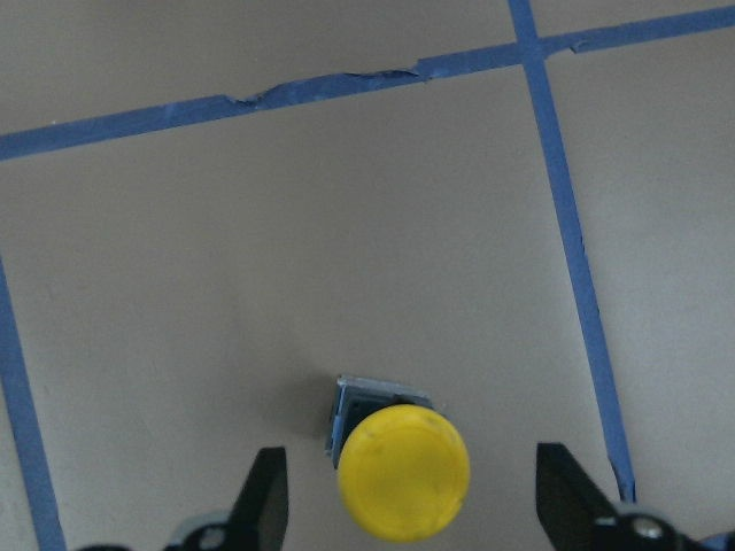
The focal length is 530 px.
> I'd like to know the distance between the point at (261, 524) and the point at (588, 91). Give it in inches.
8.7
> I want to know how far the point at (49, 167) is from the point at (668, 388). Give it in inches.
11.1
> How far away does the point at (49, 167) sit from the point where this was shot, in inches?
8.4
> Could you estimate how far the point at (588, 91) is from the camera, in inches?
9.4
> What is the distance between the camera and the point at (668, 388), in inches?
9.6
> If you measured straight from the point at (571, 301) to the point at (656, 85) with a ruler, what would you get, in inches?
4.2
